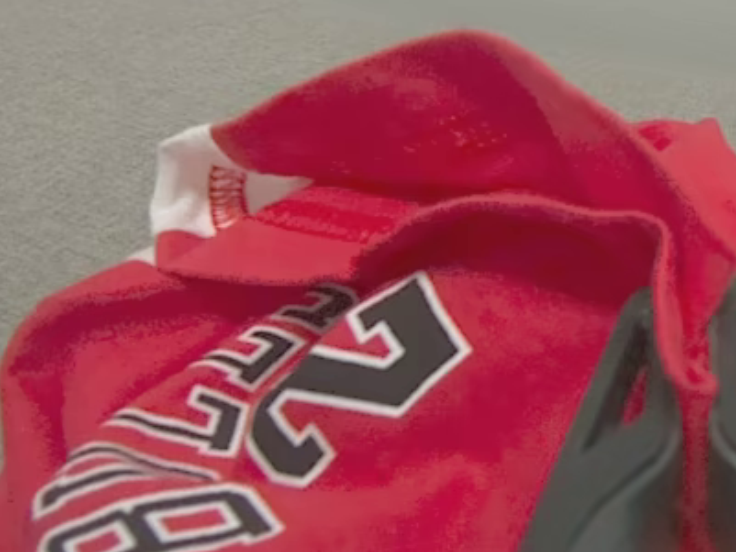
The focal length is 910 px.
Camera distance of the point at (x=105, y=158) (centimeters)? 32.2 cm
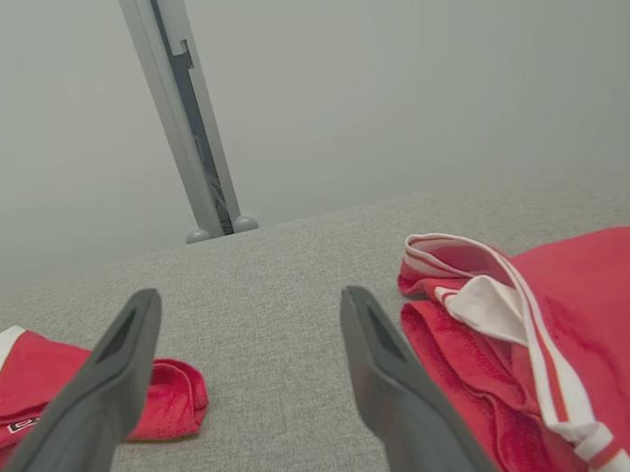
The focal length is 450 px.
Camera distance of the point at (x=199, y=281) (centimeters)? 32.0 cm
